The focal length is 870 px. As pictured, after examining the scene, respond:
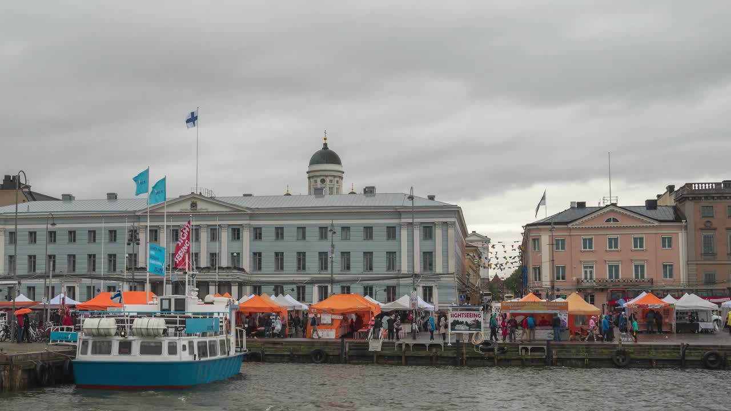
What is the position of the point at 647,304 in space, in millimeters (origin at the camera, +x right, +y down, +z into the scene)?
(18811, 6600, 58219)

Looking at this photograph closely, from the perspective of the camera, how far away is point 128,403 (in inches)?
1352

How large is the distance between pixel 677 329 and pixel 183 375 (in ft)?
127

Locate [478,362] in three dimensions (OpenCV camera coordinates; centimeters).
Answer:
(628, 872, 4844)

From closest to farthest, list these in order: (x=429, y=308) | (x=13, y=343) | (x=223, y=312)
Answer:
(x=223, y=312) → (x=13, y=343) → (x=429, y=308)

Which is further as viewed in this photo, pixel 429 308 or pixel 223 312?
pixel 429 308

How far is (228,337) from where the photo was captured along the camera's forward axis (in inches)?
1686

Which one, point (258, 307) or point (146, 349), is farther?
point (258, 307)

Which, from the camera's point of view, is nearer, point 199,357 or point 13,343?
point 199,357

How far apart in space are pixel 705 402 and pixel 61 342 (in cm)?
2819

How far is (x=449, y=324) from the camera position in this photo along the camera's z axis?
51531 millimetres

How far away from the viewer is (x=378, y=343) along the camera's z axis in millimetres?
50281

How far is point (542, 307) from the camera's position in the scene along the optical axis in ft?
170

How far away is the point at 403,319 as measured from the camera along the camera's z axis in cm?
6969

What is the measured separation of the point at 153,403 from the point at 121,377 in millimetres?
2799

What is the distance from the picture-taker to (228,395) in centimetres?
3728

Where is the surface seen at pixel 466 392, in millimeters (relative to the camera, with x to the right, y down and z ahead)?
(4462, 8279, 38688)

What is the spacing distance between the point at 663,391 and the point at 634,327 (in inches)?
524

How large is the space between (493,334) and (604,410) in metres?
17.6

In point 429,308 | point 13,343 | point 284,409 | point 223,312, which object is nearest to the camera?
point 284,409

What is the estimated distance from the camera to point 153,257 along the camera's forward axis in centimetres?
4106

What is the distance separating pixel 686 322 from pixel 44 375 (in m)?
44.0

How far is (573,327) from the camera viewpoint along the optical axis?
54625mm
